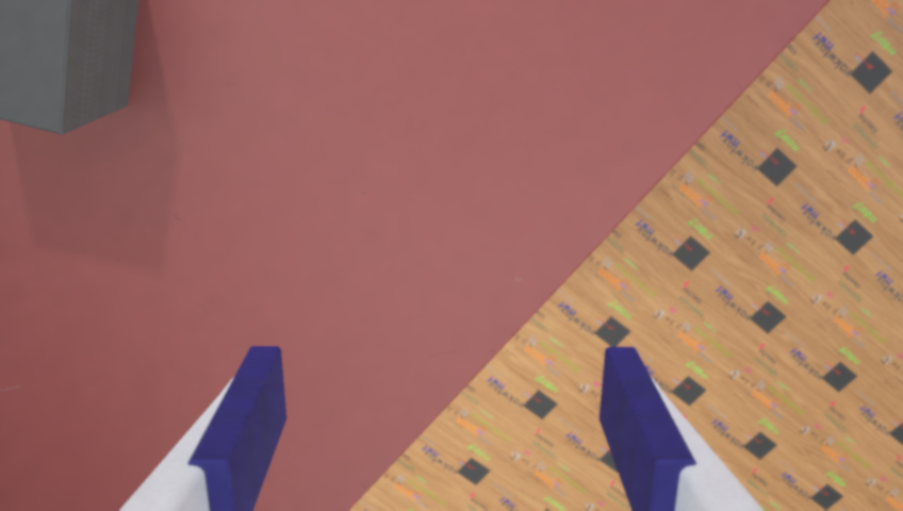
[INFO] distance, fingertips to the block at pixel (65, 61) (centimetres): 15.1
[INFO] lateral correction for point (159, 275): left
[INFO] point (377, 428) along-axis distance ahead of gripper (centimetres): 13.9
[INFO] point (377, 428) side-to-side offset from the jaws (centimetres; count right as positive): -3.0
